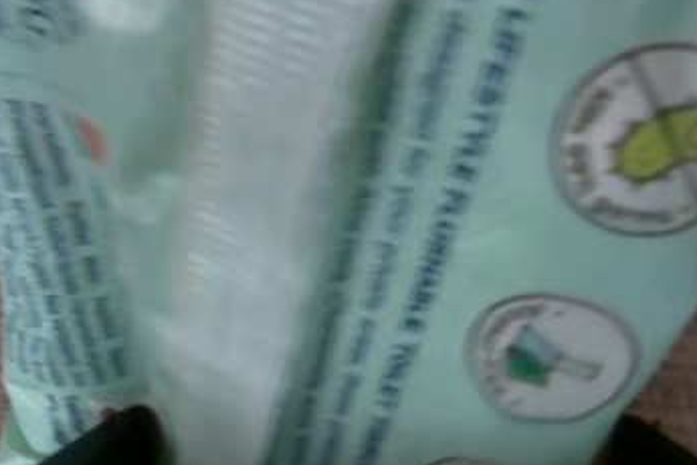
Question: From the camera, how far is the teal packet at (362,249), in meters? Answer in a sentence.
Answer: The teal packet at (362,249) sits about 0.068 meters away.

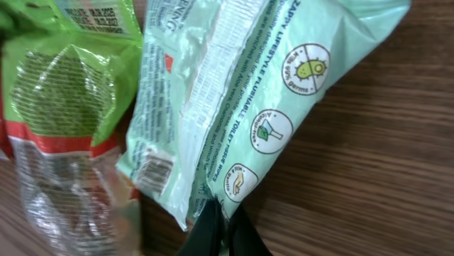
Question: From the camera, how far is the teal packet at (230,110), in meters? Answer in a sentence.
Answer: The teal packet at (230,110) sits about 0.069 meters away.

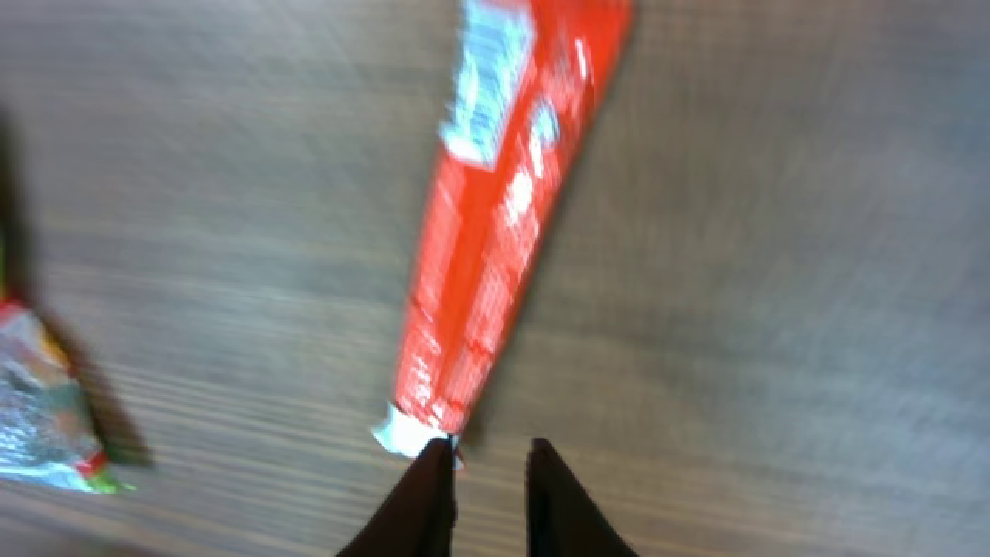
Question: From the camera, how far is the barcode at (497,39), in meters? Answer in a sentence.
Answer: The barcode at (497,39) sits about 0.111 meters away.

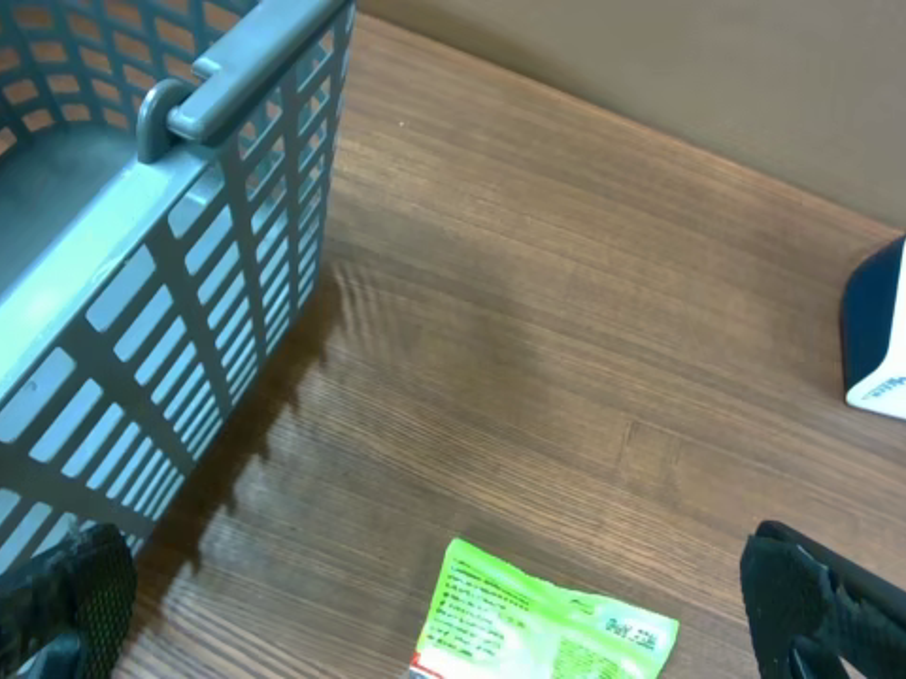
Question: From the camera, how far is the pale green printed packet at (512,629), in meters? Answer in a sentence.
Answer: The pale green printed packet at (512,629) sits about 0.342 meters away.

